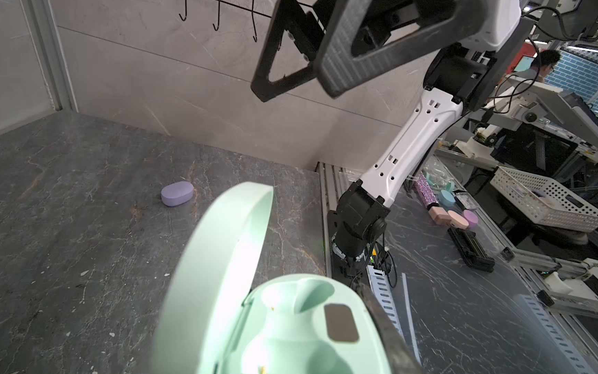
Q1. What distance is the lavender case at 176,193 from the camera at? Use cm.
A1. 47.0

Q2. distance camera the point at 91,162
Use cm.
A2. 50.4

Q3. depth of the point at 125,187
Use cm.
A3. 48.0

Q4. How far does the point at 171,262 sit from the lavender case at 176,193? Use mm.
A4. 135

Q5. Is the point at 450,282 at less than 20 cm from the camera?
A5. No.

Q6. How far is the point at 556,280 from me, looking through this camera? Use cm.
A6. 57.7

